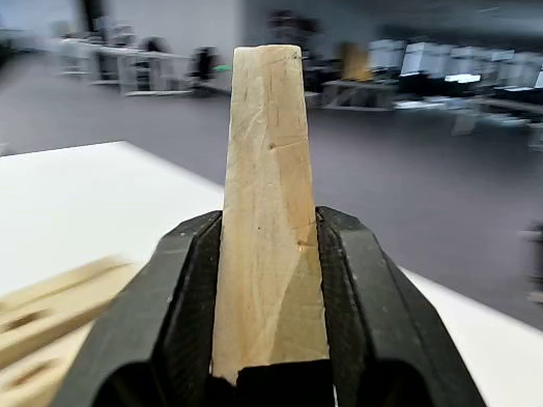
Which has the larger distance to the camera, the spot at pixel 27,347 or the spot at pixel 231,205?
the spot at pixel 27,347
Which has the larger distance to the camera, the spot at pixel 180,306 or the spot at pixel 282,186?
the spot at pixel 282,186
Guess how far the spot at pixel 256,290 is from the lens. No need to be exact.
0.08 m
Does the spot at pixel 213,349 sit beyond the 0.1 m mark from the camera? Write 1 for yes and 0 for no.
0
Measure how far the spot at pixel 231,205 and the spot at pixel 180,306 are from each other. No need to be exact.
0.04 m
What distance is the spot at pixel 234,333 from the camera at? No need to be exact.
0.08 m
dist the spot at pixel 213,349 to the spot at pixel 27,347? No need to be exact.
0.23 m
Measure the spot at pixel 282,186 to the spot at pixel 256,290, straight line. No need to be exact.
0.03 m
